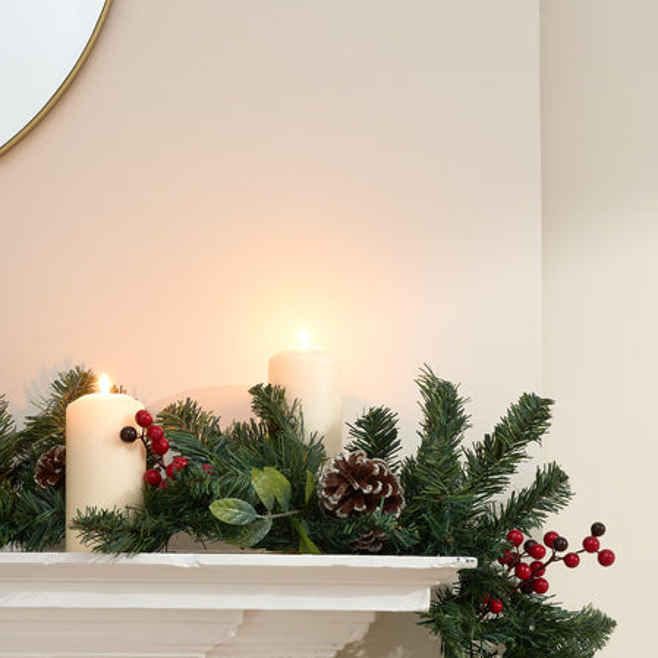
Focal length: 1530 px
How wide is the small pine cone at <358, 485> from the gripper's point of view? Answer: 0.07 m
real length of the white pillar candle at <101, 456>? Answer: 0.15 m
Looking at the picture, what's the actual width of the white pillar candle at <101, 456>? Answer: 0.07 m
